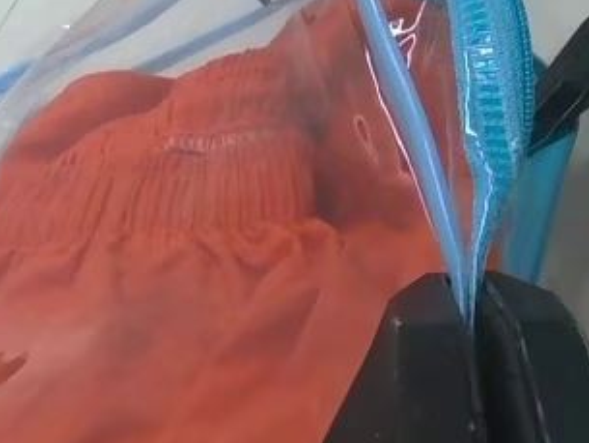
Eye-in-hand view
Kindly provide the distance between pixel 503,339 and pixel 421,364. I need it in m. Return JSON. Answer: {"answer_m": 0.009}
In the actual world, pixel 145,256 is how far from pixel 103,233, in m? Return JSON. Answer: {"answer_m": 0.016}
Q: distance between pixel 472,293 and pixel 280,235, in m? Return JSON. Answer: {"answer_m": 0.096}
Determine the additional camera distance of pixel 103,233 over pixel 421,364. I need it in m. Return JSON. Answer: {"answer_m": 0.122}
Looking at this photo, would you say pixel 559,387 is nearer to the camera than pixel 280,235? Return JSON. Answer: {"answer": true}
